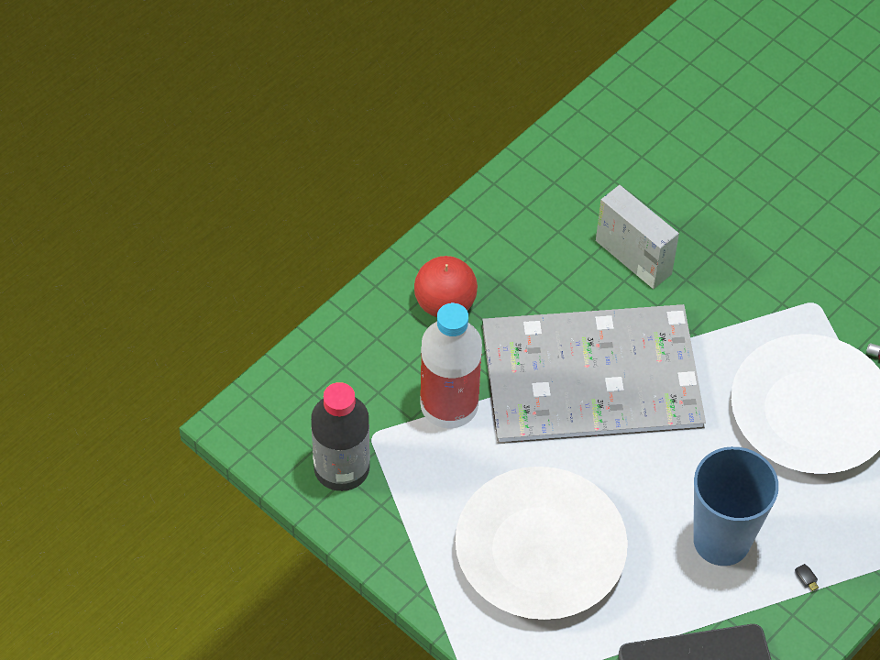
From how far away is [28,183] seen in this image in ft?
11.559

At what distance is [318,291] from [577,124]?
37.96 inches

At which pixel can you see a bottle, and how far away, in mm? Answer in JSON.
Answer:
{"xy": [450, 368], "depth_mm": 2223}

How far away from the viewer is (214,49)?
3.676 metres

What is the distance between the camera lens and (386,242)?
136.77 inches

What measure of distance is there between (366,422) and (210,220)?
1.338 meters

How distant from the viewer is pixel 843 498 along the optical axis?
228.0 centimetres

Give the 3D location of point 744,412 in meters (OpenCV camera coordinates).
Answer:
(0.308, 0.083, 2.316)

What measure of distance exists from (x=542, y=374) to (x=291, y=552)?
936mm

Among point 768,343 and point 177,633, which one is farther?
point 177,633

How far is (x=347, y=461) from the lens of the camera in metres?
2.229

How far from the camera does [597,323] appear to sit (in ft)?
7.795

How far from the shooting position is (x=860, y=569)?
223.7 centimetres

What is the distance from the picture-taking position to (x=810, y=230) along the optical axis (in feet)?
8.073

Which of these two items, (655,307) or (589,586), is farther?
(655,307)

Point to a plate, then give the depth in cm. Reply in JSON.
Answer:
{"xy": [541, 543], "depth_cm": 224.2}

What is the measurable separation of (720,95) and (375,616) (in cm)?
95.6

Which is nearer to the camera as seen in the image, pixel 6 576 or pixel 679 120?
pixel 679 120

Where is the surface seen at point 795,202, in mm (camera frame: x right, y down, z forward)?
(385, -138, 2481)
